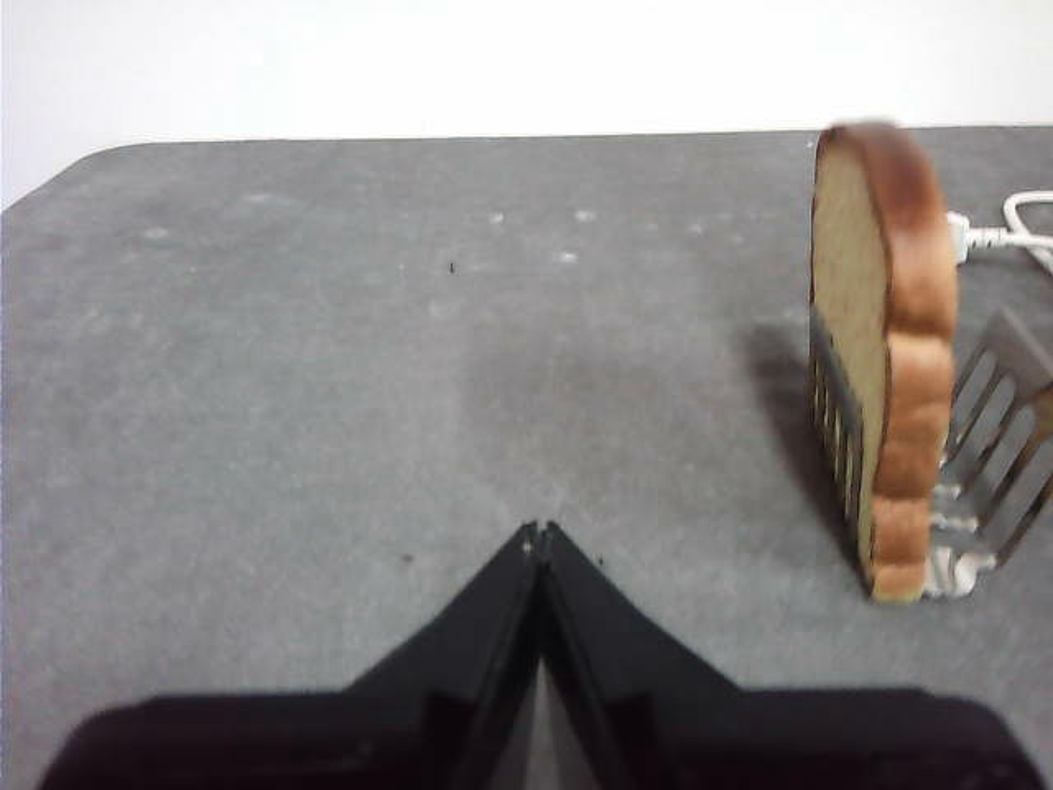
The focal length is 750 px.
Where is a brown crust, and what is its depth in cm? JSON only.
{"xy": [905, 190], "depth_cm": 21.3}
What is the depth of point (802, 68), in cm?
67.4
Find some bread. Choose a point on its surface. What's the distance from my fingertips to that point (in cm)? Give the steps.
Where the fingertips would meet: pixel (544, 575), depth ≈ 12.3 cm
Bread: pixel (882, 255), depth ≈ 21.4 cm
Ahead = object depth - fingertip depth = 21.4 - 12.3 = 9.1 cm
Right of the fingertips ≈ 9.7 cm
Down from the fingertips ≈ -7.0 cm
Total distance = sqrt(ahead^2 + right^2 + down^2) = sqrt(9.1^2 + 9.7^2 + (-7.0)^2) = 15.0 cm
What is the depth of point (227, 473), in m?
0.31
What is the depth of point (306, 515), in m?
0.29
